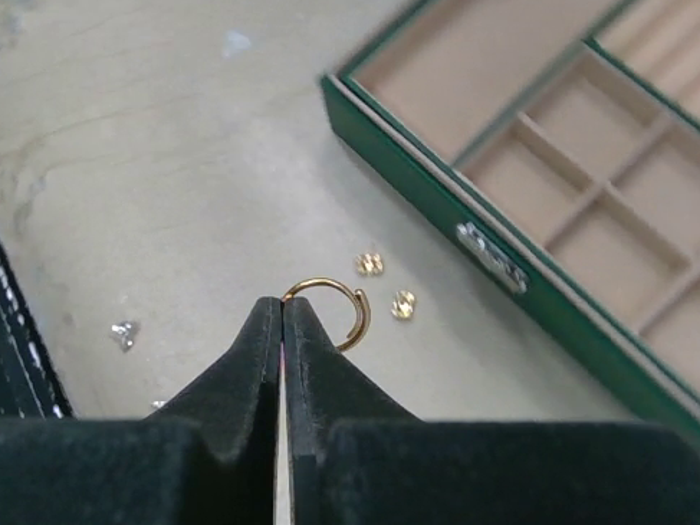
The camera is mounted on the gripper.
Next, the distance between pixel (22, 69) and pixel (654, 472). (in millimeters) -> about 426 mm
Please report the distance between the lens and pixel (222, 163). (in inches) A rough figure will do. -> about 14 in
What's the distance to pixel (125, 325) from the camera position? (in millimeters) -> about 333 mm
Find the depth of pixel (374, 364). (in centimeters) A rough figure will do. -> about 32 cm
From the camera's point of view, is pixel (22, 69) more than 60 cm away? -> no
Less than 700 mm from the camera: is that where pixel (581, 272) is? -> yes
